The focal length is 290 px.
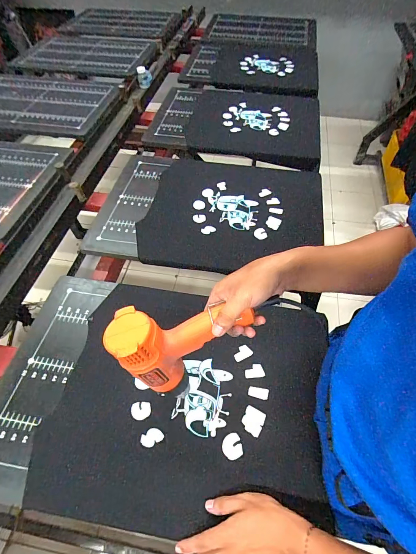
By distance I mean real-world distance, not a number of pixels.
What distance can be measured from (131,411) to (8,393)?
231 mm

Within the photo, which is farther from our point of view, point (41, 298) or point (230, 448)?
point (41, 298)

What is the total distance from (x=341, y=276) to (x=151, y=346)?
0.873 ft

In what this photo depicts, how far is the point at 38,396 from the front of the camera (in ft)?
1.78

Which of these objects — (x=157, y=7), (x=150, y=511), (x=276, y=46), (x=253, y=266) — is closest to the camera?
(x=253, y=266)

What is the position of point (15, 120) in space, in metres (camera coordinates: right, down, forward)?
(-0.707, -0.584, 1.120)

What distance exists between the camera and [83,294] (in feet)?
2.17

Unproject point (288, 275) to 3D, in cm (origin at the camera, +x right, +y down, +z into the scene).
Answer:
(10.5, -0.2, 36.4)

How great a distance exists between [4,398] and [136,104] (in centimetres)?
99.1

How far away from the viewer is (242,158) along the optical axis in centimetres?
108.3

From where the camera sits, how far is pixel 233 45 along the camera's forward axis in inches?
72.17

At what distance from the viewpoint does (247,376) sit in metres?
0.54

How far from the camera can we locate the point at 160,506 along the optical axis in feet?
1.44

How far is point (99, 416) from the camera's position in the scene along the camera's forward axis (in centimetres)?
52.0

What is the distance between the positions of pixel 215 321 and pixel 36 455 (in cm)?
39.2

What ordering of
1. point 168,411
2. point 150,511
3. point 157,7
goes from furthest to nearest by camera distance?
point 157,7 → point 168,411 → point 150,511

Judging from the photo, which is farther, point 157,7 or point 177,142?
point 157,7

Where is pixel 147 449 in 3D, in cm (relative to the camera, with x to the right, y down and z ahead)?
(-9.6, 28.2, 48.4)

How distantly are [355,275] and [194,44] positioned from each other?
2.02 meters

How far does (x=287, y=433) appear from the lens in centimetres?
47.3

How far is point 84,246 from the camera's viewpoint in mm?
744

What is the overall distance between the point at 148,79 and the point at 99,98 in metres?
0.22

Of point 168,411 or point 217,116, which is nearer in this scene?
point 168,411
